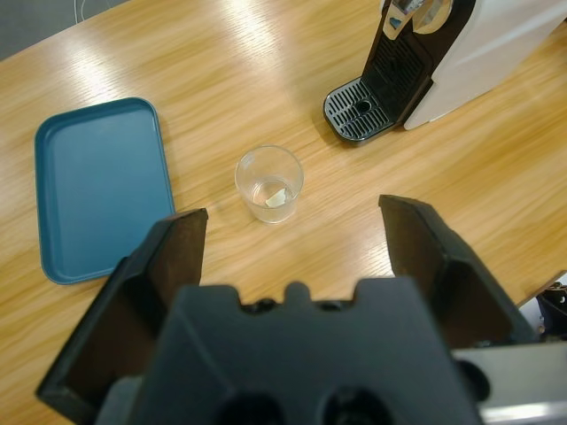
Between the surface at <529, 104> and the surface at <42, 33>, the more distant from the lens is the surface at <42, 33>.
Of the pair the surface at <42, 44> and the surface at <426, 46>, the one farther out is the surface at <42, 44>.
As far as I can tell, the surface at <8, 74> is 38.4 centimetres from the camera.
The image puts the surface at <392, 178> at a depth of 36.2 centimetres.
